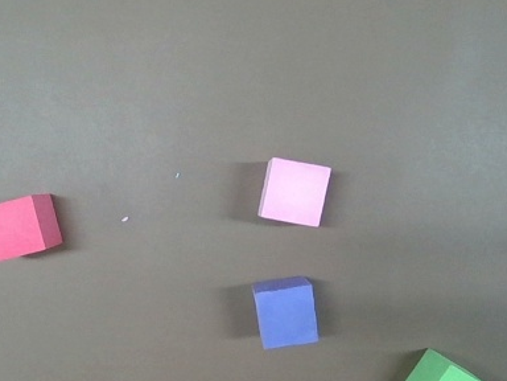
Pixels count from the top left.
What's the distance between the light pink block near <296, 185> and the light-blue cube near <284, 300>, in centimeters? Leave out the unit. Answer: 12.0
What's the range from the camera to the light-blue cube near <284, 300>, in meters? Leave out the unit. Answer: 0.535
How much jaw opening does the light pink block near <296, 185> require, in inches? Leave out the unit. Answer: 2.4
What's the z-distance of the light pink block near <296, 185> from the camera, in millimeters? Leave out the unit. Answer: 524
